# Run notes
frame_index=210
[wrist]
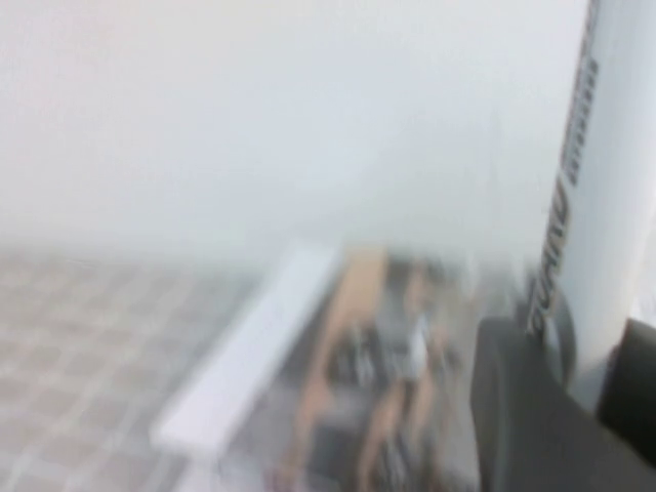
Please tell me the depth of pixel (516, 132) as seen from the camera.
Around 45.7 centimetres.
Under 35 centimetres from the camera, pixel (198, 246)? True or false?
False.
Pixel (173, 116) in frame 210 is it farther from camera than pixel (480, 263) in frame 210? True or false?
True.
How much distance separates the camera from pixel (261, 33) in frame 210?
Around 47.8 centimetres.
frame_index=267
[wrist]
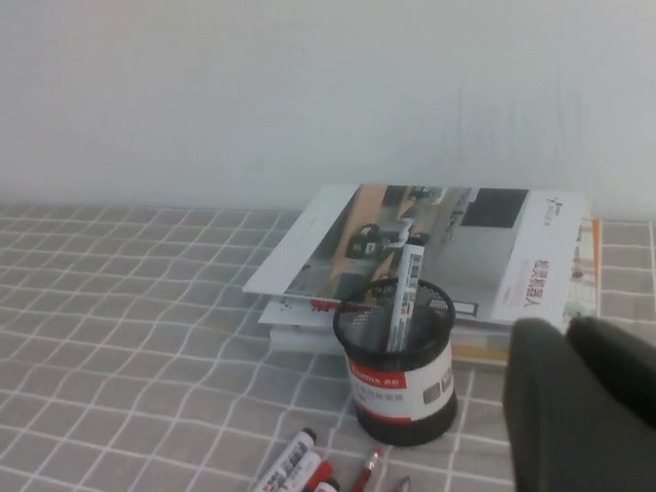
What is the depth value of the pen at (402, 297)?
Around 46.8 centimetres.
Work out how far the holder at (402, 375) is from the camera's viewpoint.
Around 44.7 centimetres.
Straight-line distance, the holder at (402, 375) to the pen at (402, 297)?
Around 5.9 centimetres.
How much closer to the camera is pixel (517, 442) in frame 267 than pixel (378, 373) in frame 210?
27.0 centimetres.
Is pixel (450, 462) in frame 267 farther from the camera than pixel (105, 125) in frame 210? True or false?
False.
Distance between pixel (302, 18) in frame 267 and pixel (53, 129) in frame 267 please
Around 43.3 centimetres.
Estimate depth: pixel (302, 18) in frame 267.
Around 67.6 centimetres.
